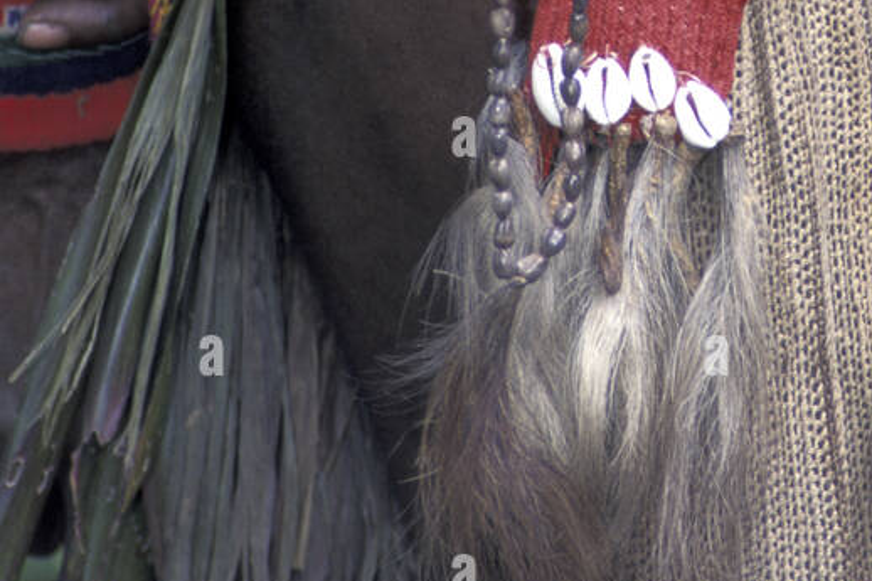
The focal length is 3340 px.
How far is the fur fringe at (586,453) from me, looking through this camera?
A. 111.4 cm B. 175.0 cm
A.

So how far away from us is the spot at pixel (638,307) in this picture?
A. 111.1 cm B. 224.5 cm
A.

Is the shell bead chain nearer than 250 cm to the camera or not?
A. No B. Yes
B.

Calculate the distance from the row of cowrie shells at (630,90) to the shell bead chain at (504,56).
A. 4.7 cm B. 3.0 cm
A.

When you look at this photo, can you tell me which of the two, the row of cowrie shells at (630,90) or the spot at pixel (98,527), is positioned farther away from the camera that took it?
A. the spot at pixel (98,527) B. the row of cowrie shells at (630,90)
A.

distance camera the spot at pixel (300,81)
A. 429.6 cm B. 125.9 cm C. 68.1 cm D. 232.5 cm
B.

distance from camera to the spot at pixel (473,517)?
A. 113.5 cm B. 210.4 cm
A.

